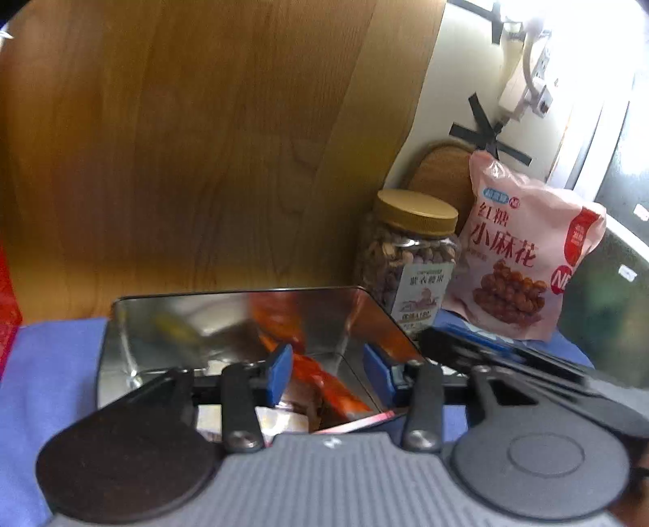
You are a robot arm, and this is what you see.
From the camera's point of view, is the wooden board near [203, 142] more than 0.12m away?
Yes.

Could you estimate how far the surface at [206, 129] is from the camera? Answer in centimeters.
About 22.0cm.

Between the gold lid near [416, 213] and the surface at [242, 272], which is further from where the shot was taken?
The surface at [242, 272].

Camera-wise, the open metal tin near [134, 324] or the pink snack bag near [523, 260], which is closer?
The open metal tin.

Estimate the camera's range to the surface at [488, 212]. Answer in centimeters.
About 35.4cm.

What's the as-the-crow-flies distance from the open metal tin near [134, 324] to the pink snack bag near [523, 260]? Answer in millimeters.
About 429mm.

